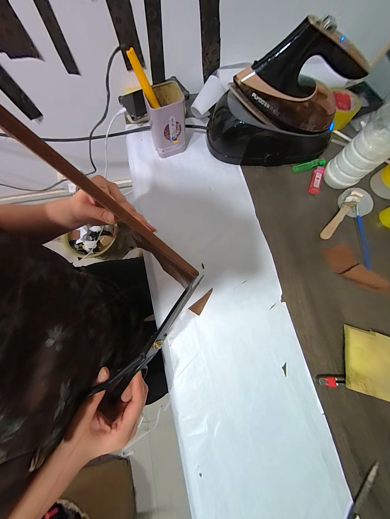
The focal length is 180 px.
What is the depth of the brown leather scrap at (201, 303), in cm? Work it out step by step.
Edge pixels: (188, 309), (212, 288)
True size ≈ 6.3 cm
Size in the image = √((212 − 188)² + (309 − 288)²) = 32 px
Distance from the camera = focal length × true size / size in the image = 180 × 6.3 / 32 = 35.4 cm
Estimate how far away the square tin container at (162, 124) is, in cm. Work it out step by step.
Edge pixels: (161, 83), (174, 155)
True size ≈ 16.5 cm
Size in the image = √((174 − 161)² + (155 − 83)²) = 73 px
Distance from the camera = focal length × true size / size in the image = 180 × 16.5 / 73 = 40.7 cm
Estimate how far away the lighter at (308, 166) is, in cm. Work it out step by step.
Edge pixels: (292, 169), (325, 161)
True size ≈ 8.8 cm
Size in the image = √((325 − 292)² + (169 − 161)²) = 34 px
Distance from the camera = focal length × true size / size in the image = 180 × 8.8 / 34 = 46.6 cm
